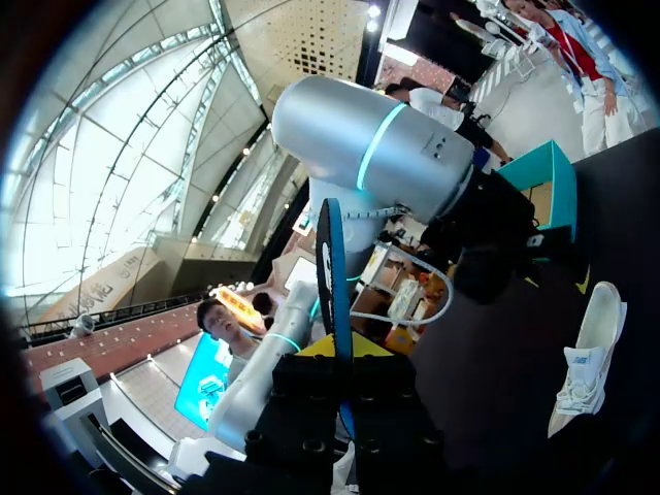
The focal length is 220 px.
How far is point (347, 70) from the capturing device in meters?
4.802

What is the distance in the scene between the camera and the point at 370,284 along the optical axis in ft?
8.762

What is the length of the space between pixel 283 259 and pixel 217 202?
11.169 feet

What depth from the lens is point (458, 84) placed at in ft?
14.344

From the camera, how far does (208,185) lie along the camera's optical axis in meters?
4.565

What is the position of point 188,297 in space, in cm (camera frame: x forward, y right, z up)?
(460.0, -417.9, -116.6)

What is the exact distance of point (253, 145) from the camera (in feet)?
17.314

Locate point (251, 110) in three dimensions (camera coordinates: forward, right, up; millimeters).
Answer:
(4548, -2549, 3872)

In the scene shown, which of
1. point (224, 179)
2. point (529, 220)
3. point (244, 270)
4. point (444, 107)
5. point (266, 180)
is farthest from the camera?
point (244, 270)

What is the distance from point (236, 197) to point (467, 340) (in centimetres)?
644.1

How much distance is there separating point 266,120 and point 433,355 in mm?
6933

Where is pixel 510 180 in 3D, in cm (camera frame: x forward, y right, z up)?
(58.7, 60.3, 26.5)

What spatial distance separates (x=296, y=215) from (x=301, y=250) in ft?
4.316

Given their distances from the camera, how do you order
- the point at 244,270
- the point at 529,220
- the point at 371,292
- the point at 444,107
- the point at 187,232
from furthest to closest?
1. the point at 244,270
2. the point at 187,232
3. the point at 371,292
4. the point at 444,107
5. the point at 529,220

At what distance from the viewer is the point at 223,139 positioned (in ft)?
14.033

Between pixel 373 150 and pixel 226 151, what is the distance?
19.662 ft

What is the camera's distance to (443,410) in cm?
47.0

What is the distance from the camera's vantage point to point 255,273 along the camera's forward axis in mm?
7568

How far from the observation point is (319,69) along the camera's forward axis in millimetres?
4824

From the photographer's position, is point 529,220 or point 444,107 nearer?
point 529,220

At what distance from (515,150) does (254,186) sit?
648.3 cm

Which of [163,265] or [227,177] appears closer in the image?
[163,265]

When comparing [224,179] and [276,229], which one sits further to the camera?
[276,229]
